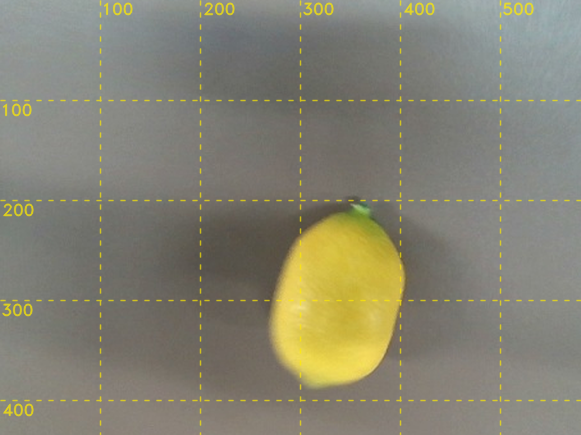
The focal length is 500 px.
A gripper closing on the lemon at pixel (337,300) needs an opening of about 2.5 inches.
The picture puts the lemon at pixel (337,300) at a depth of 9.3 inches.
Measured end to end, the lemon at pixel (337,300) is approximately 4.0 inches.
